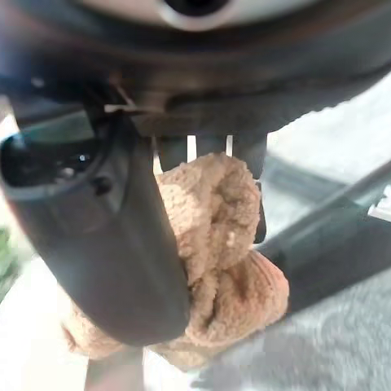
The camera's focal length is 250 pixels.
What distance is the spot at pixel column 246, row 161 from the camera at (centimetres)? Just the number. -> 10
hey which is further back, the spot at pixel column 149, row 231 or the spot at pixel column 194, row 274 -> spot at pixel column 194, row 274
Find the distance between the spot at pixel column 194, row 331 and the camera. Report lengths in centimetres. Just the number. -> 9
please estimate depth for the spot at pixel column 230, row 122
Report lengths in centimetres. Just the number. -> 7
